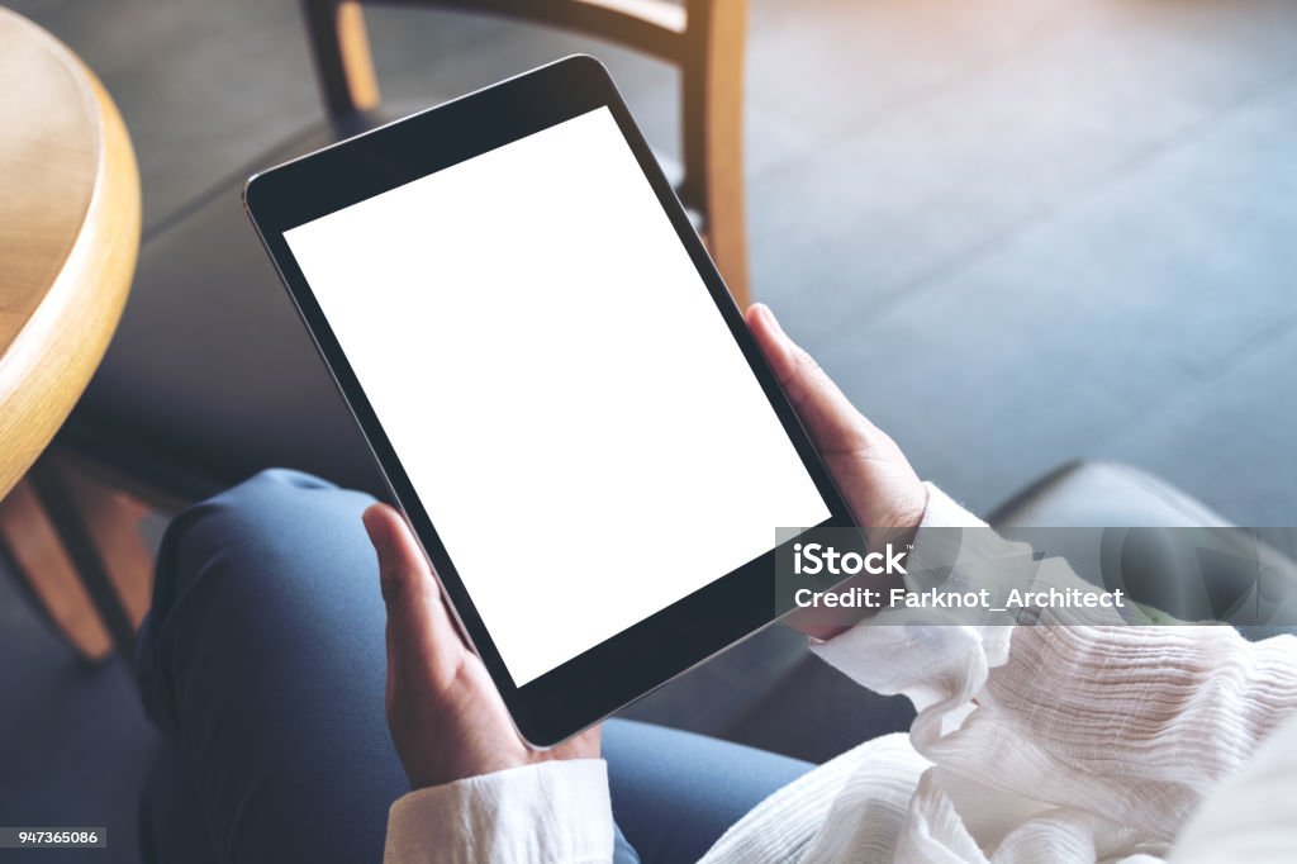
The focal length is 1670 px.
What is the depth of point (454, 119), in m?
0.58
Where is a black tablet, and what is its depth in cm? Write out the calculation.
Pixel: (550, 384)
Edge pixels: (416, 119), (690, 664)
Apparent size = √((690 - 416)² + (664 - 119)²) = 610 px
True size ≈ 21.0 cm
Distance from the camera = focal length × true size / apparent size = 1670 × 21.0 / 610 = 57.5 cm
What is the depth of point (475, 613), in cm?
54.9
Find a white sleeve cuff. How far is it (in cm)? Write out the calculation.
Pixel: (507, 819)
Edge pixels: (388, 831), (611, 806)
Apparent size = √((611 - 388)² + (831 - 806)²) = 224 px
True size ≈ 6.9 cm
Distance from the camera = focal length × true size / apparent size = 1670 × 6.9 / 224 = 51.4 cm
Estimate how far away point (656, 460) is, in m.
0.58
